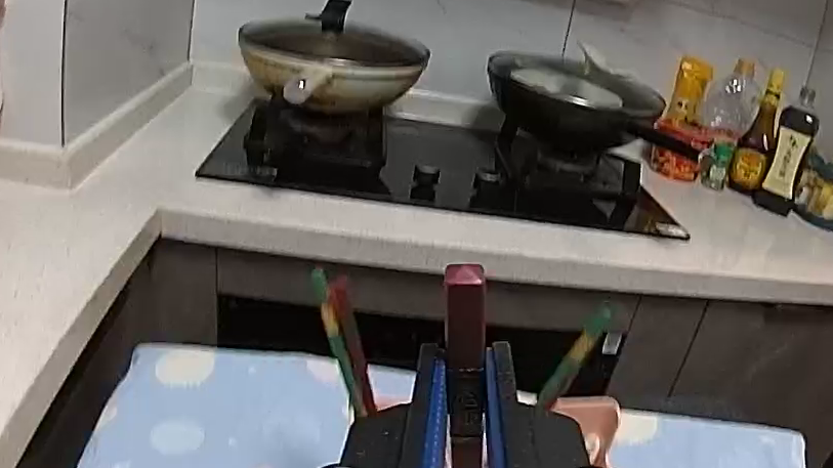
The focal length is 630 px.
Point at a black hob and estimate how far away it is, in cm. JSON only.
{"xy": [340, 149], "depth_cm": 100.0}
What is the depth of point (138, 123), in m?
0.939
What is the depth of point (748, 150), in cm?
124.3
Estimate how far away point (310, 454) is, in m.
0.492
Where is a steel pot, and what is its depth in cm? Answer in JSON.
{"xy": [323, 66], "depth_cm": 87.5}
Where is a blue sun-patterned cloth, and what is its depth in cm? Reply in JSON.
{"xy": [198, 430], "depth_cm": 48.0}
